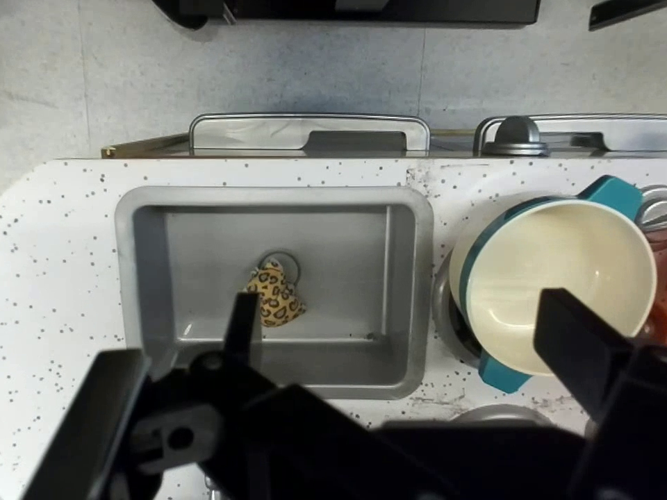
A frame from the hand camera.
Give me the range from the camera to the leopard-print toy @ column 276, row 294. Answer: 476mm.
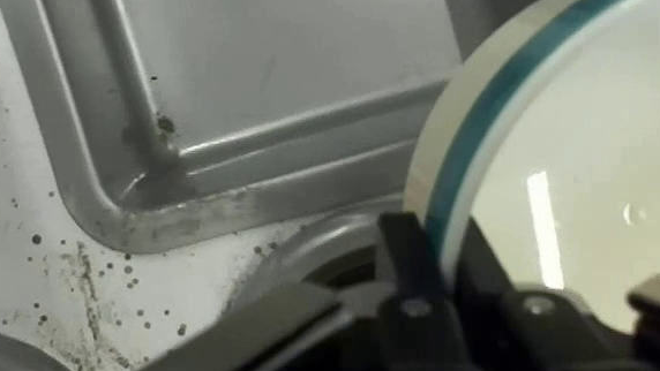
Give me the range from the camera to point column 350, row 347. Answer: 120mm.
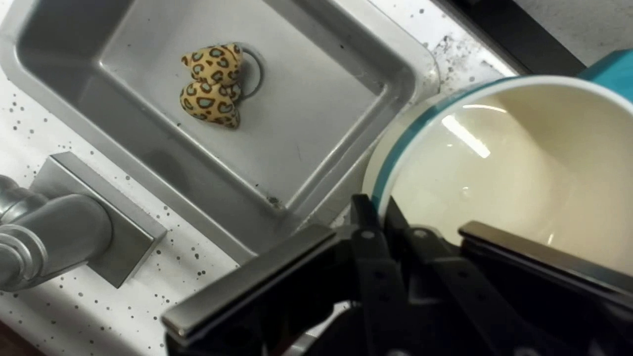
Give me the range from the camera to the leopard-print toy @ column 212, row 86. Answer: 287mm.
